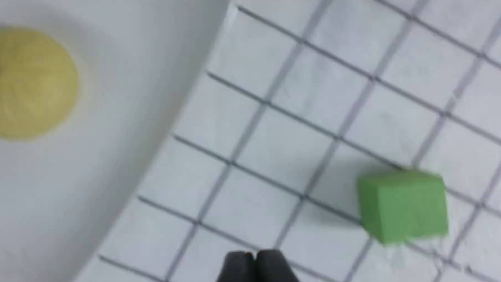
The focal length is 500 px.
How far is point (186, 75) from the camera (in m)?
0.261
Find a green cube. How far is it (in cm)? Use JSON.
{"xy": [402, 195], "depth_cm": 25.6}
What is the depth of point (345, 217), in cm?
29.2
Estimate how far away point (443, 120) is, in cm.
29.1
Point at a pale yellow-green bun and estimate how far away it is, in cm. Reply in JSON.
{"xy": [18, 75], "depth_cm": 22.8}
